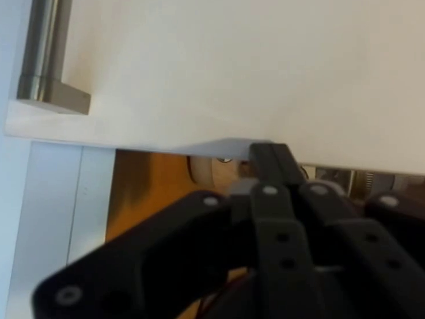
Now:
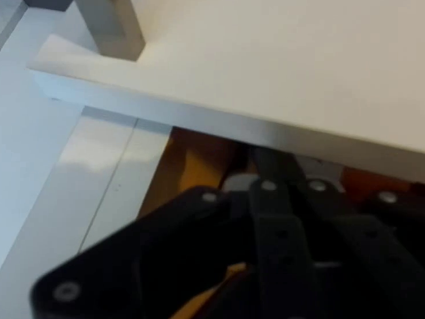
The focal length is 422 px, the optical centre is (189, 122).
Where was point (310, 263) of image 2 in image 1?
on the gripper
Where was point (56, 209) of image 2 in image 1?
[40, 218]
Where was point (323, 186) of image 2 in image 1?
on the gripper
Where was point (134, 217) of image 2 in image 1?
[106, 213]
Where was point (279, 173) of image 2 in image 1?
on the gripper
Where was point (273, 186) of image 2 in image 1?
on the gripper
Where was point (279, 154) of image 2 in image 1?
on the gripper
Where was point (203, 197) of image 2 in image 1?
on the gripper
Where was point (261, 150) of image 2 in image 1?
on the gripper
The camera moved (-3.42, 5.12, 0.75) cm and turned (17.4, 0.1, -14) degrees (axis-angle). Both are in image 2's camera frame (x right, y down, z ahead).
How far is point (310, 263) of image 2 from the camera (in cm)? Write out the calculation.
In image 1: it moves with the camera, so can't triangulate
Estimated depth ≈ 8.7 cm
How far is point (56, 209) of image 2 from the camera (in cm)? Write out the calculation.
In image 1: (40, 218)
Lens distortion: small
Corrected for the turn = (40, 218) rotated by (-17.4, -0.1, 14) degrees = (-15, 320)
Disparity in y = 320 - 209 = 111 px
Pixels from centre = 320 - 122 = 198 px
Depth = (focal length × move down - pixels from centre × move ahead) / disparity = (422 × 5.12 - 198 × 0.75) / 111 = (2160.64 - 148.5) / 111 = 2012.14 / 111 = 18.1 cm
